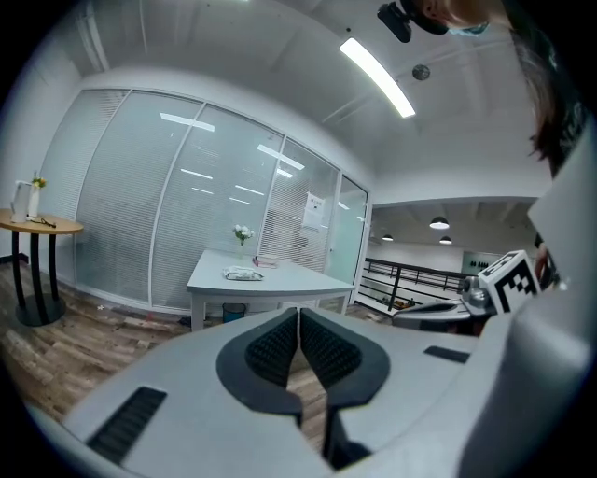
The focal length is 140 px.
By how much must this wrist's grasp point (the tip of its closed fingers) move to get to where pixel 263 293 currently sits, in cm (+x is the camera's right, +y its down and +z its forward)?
(-16.4, 19.0, 49.4)

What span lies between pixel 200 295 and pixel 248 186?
1334mm

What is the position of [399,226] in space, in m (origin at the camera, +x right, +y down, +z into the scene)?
(3.100, -0.410, 3.753)

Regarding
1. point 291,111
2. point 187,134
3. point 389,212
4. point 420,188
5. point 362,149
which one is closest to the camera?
point 187,134

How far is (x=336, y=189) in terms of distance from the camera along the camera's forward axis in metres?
2.236

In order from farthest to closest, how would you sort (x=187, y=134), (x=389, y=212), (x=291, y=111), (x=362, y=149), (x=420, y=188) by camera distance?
(x=389, y=212) → (x=362, y=149) → (x=420, y=188) → (x=291, y=111) → (x=187, y=134)

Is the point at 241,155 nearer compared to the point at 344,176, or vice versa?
the point at 241,155

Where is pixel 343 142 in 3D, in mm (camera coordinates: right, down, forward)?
(873, -1868, 2315)

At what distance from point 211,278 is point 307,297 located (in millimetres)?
508

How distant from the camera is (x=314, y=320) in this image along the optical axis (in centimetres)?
9.0

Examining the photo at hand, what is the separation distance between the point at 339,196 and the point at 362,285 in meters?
2.199

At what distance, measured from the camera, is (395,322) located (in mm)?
156

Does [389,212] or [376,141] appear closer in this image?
[376,141]

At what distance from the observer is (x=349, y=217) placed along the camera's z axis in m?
2.514

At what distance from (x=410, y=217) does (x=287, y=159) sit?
3906mm

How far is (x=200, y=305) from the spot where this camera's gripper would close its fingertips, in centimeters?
57.6

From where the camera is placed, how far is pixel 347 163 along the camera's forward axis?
2.370 metres

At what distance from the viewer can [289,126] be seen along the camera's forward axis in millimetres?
1722

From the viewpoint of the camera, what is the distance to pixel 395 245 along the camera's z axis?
13.129 ft

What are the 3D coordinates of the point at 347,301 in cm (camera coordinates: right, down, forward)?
(36.7, 45.7, 96.9)

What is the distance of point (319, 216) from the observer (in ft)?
6.763

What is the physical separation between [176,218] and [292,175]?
1449 millimetres

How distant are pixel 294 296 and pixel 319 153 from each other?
211.7 cm

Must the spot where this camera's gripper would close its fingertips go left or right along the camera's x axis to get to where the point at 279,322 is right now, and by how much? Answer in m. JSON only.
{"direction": "left", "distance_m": 0.020}

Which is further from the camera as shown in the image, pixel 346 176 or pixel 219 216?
pixel 346 176

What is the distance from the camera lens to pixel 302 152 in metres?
1.855

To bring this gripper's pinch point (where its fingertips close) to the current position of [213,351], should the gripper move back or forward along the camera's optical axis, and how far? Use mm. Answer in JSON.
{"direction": "back", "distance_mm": 65}
